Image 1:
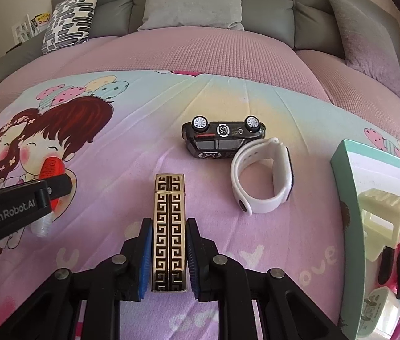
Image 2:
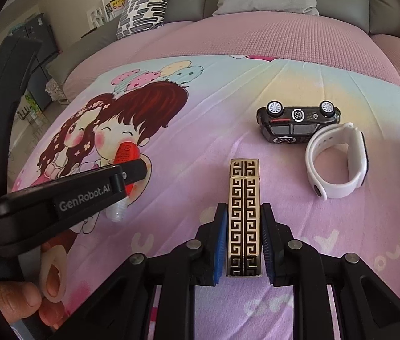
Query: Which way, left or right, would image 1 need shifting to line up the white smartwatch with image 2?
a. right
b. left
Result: a
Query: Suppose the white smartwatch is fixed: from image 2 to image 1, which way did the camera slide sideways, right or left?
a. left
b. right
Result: b
